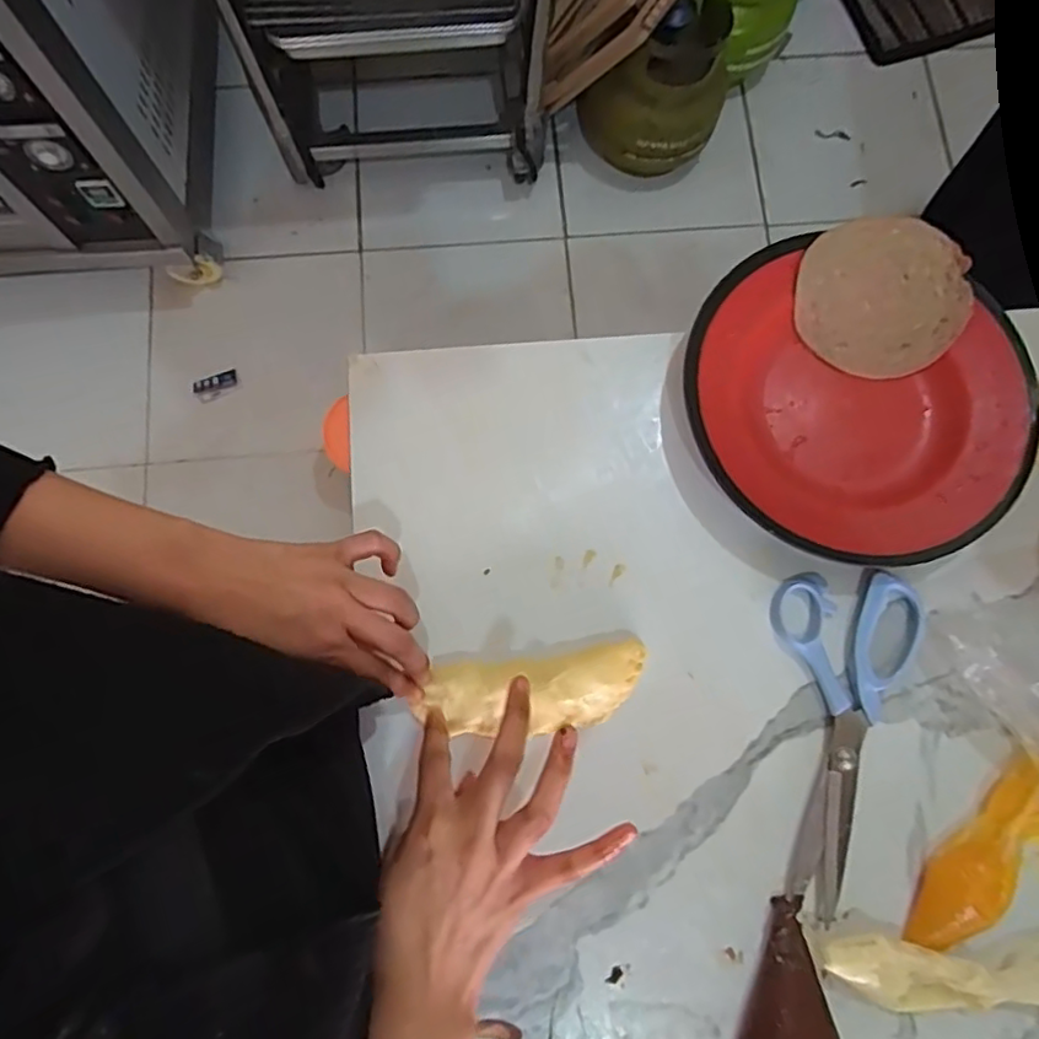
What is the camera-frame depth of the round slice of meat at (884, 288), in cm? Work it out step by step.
Edges: (794, 297), (974, 297)
Actual size across the line of sight ~ 11.6 cm
Apparent size = 974 - 794 = 180 px
Focal length ~ 710 px
Depth = focal length * actual size / apparent size = 710 * 11.6 / 180 = 45.8 cm
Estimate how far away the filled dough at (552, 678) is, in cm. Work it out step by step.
Edges: (409, 705), (643, 670)
Actual size across the line of sight ~ 13.7 cm
Apparent size = sqrt((643 - 409)**2 + (705 - 670)**2) = 237 px
Depth = focal length * actual size / apparent size = 710 * 13.7 / 237 = 41.0 cm
